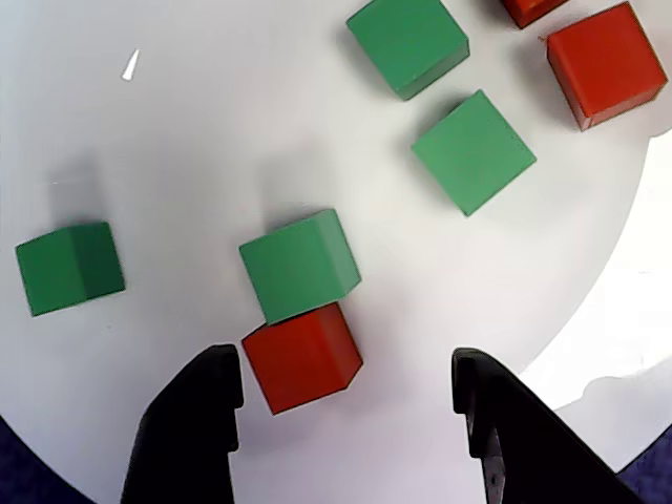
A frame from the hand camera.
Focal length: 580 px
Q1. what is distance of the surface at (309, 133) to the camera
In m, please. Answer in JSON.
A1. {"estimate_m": 0.164}

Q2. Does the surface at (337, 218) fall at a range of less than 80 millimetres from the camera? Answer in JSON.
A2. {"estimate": false}

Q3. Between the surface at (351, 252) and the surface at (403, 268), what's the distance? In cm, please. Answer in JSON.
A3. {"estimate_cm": 1.5}

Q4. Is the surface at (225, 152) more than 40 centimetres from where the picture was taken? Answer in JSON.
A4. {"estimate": false}

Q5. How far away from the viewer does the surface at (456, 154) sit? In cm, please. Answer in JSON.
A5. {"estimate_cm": 13.8}

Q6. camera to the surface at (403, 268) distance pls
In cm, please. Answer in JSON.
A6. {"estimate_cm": 16.3}

